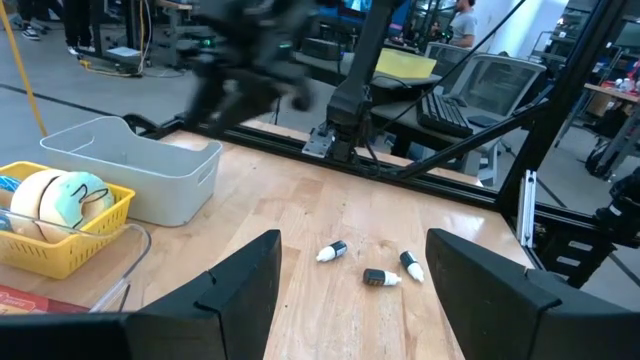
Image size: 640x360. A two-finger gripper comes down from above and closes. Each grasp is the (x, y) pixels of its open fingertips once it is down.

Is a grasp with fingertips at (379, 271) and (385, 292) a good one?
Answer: Yes

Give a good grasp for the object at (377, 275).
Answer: [[372, 267], [385, 295]]

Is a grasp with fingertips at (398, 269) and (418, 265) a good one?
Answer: Yes

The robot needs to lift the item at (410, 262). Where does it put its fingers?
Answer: [[388, 266], [423, 260]]

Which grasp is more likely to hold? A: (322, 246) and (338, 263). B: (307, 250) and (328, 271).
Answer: A

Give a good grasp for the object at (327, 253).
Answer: [[323, 245], [342, 262]]

